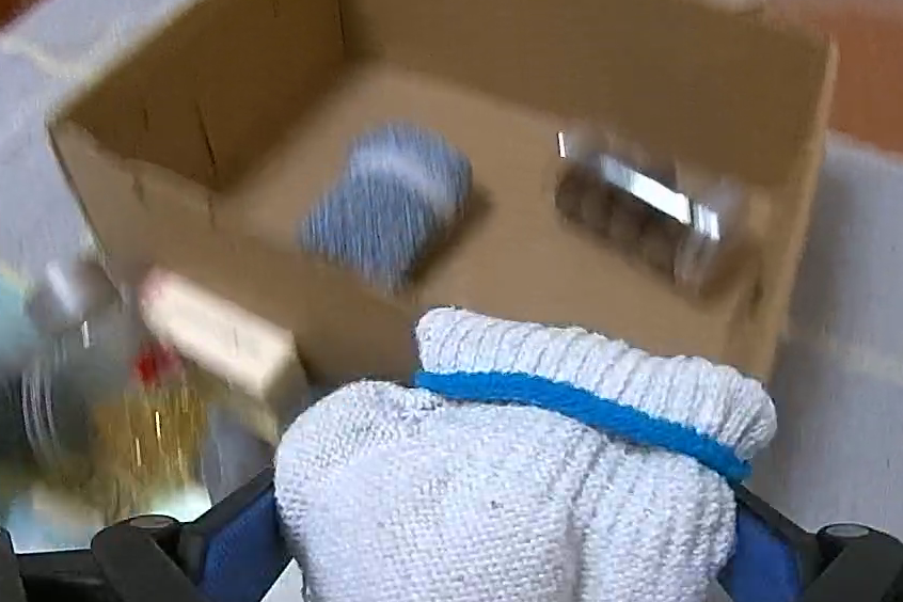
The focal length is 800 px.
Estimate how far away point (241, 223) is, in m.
0.25
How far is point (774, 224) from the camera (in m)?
0.37
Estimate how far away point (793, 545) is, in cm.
10.0
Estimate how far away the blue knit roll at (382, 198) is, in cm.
39.0
